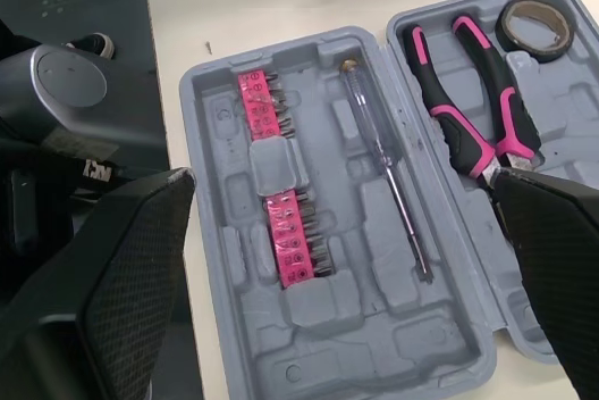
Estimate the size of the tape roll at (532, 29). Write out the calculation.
Physical size ≈ 4.3 cm
Edge pixels: (499, 19), (570, 41)
Size in the image = √((570 − 499)² + (41 − 19)²) = 74 px
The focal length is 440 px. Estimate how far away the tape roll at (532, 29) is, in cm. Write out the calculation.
Depth = focal length × physical size / size in the image = 440 × 4.3 / 74 = 25.6 cm
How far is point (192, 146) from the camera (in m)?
0.253
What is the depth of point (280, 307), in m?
0.218
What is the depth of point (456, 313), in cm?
21.0
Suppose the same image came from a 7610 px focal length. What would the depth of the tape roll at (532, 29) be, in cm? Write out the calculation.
Depth = focal length × physical size / size in the image = 7610 × 4.3 / 74 = 442.2 cm
